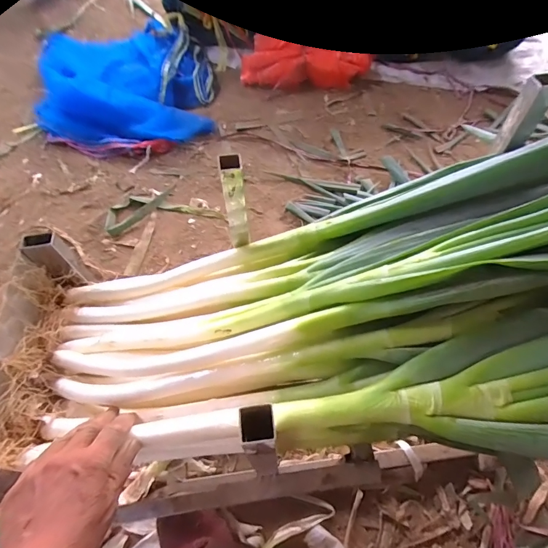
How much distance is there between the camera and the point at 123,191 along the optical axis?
3.011 feet

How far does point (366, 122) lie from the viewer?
105.5 centimetres

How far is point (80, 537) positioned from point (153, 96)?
3.504 ft

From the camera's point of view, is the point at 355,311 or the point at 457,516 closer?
the point at 355,311

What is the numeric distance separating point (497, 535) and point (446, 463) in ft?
0.346

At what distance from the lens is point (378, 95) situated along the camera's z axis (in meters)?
1.112

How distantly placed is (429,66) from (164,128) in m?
0.850

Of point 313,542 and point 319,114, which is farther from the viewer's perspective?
point 319,114

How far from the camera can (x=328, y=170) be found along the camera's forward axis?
0.964m

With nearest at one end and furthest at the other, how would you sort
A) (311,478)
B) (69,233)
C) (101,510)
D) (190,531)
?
(101,510) → (311,478) → (190,531) → (69,233)

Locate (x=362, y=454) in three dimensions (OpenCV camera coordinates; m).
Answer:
(0.106, 0.215, 0.442)

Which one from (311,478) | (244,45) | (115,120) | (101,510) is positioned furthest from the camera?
(244,45)

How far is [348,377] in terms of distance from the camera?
1.213ft

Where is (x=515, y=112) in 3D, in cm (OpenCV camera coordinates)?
(27.6, -18.4, 42.4)

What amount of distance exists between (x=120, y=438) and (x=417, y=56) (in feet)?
4.336

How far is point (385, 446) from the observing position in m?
0.617

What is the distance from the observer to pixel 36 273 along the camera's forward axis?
0.400m

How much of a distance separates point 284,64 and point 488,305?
1.005 m

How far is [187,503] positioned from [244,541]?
0.613 ft

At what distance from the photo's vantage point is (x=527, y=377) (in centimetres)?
30.7

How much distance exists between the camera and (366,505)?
570 millimetres

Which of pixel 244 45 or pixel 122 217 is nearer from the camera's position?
pixel 122 217

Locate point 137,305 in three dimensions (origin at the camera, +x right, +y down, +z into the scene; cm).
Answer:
(-17.6, 4.0, 47.6)
